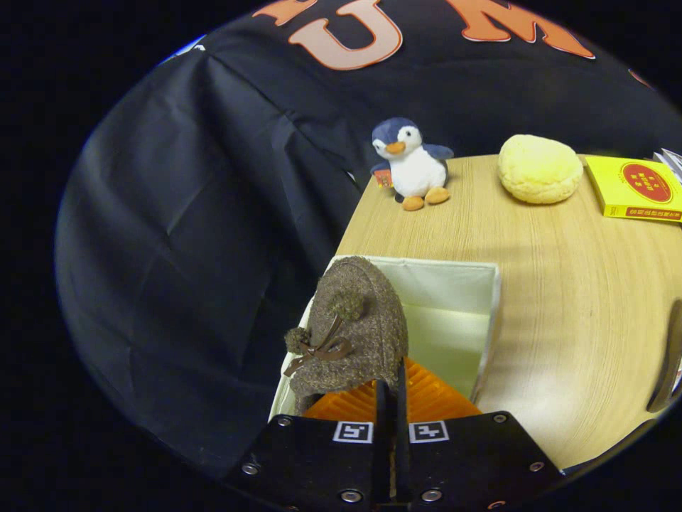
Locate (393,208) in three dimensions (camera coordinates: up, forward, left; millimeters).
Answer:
(131, 540, -121)

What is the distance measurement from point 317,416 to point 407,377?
5.4 centimetres

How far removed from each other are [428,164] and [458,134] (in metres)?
0.251

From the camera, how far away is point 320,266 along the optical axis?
98.9cm

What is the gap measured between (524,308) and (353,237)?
418mm

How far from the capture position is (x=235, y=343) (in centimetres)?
61.3

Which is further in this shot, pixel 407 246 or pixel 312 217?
pixel 312 217

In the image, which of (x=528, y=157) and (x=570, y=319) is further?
(x=528, y=157)

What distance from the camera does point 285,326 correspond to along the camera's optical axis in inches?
30.10

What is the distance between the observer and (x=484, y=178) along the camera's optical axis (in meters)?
0.431

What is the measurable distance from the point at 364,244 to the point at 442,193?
219 millimetres

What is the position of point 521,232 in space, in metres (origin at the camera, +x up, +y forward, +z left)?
(0.053, 0.316, -0.310)

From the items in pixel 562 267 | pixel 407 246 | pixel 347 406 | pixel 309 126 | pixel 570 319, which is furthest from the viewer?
pixel 309 126

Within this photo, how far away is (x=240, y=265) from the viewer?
697 mm

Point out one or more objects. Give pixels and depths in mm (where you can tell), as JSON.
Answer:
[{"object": "light wood-grain table", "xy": [571, 298], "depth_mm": 208}, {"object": "open storage box", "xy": [454, 313]}, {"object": "brown shoe", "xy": [350, 330], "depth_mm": 141}]

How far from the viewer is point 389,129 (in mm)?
384

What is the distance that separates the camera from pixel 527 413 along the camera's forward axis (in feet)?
0.518

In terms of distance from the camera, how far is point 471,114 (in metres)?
0.437
